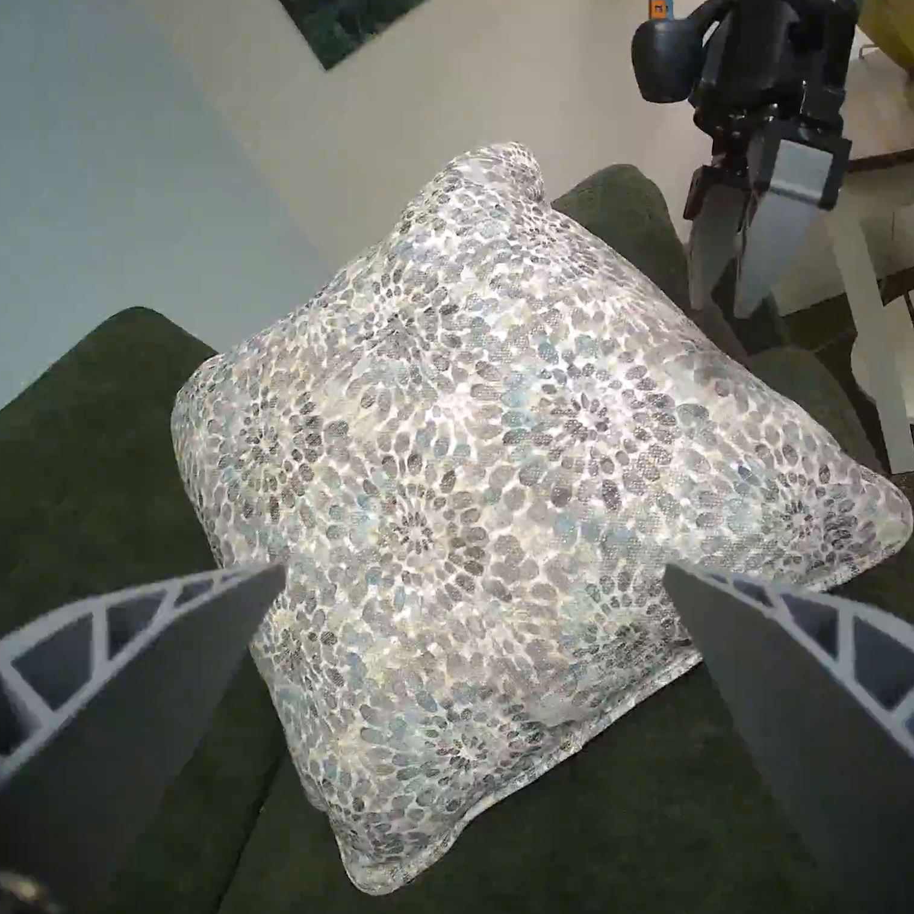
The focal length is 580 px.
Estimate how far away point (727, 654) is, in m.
0.092
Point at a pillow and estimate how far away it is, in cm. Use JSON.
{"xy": [451, 481], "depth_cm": 34.3}
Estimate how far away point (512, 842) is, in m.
0.348
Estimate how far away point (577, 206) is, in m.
0.576
